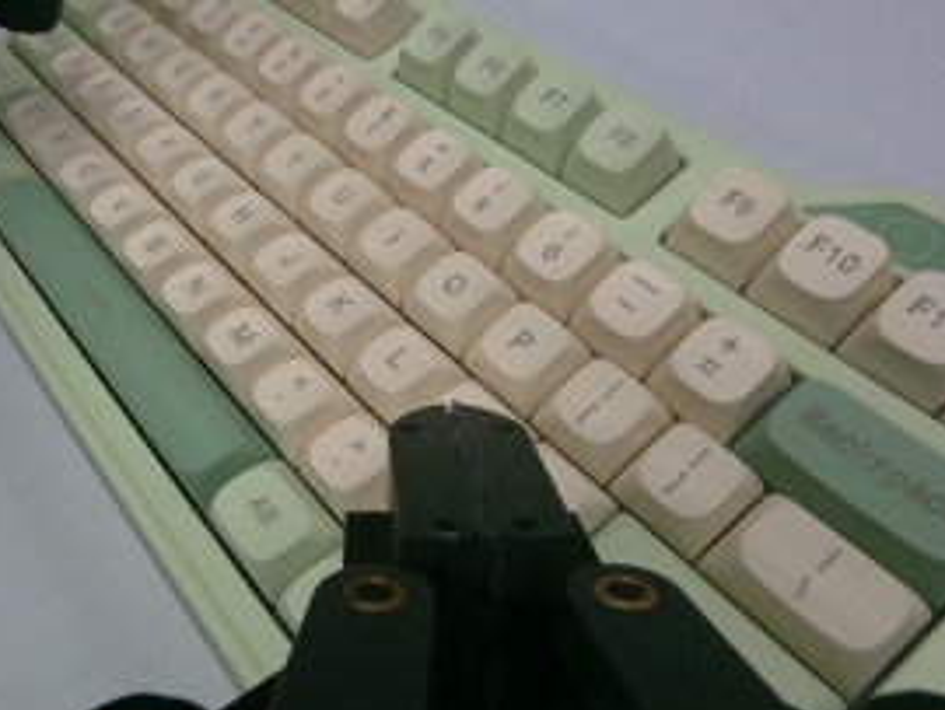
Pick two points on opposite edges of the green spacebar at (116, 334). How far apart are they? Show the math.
Real span ≈ 1.6 cm
Endpoints: (89, 356), (149, 309)
Span in the image = √((149 - 89)² + (356 - 309)²) = 76 px
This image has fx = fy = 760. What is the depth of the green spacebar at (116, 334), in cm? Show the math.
Depth = focal length · real span / span in the image = 760 · 1.6 / 76 = 16.0 cm
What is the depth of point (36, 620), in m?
0.164
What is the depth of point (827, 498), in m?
0.115
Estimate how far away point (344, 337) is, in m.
0.151
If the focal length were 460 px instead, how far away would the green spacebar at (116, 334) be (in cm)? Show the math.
Depth = focal length · real span / span in the image = 460 · 1.6 / 76 = 9.7 cm
